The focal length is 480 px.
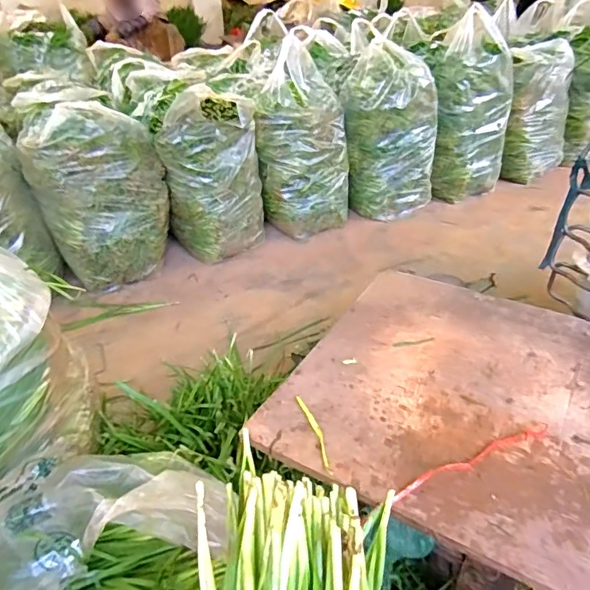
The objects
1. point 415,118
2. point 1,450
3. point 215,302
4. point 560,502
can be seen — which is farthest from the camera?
point 415,118

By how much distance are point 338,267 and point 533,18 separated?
1518 mm

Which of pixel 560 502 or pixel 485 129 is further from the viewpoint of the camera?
pixel 485 129

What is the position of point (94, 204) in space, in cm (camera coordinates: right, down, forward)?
(-54.7, -24.8, 131.2)

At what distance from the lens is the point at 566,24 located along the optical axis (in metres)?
2.289

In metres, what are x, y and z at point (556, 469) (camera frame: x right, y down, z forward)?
(0.270, 0.180, 0.496)

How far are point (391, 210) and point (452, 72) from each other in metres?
0.498

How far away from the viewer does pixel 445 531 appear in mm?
445

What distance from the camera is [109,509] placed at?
51.9 centimetres

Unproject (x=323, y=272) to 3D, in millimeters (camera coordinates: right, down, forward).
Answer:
(90, -71, 1501)

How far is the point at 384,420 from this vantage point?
557 millimetres

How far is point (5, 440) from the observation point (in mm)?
586

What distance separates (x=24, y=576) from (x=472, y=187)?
5.865 ft

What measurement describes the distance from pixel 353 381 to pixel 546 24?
7.291ft

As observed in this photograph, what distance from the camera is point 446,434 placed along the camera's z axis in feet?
1.757

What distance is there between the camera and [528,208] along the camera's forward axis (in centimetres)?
177.0

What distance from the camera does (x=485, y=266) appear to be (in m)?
1.483

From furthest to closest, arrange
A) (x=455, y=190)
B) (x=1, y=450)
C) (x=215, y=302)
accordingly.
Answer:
(x=455, y=190) → (x=215, y=302) → (x=1, y=450)

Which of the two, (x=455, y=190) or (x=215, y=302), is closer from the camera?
(x=215, y=302)

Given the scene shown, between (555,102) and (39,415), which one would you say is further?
(555,102)

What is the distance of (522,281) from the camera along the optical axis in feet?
4.637

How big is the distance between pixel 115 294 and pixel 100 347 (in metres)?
0.232

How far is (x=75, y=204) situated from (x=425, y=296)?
3.254 ft
